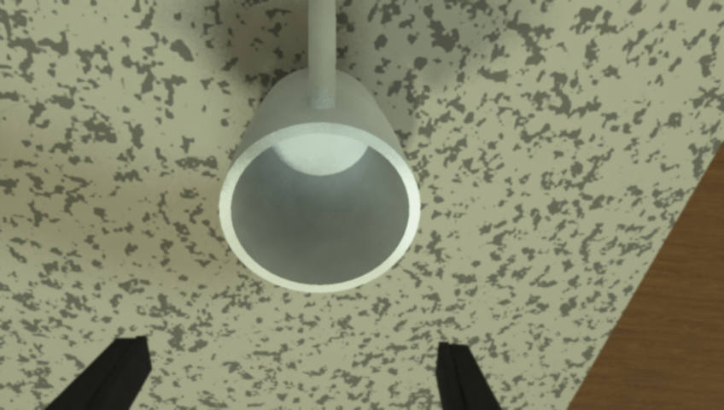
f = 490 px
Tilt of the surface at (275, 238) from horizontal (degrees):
88
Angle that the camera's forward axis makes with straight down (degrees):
31
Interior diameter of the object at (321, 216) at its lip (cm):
7.0
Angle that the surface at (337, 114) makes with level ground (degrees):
89
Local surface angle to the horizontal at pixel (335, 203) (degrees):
85
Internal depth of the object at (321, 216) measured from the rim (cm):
9.1
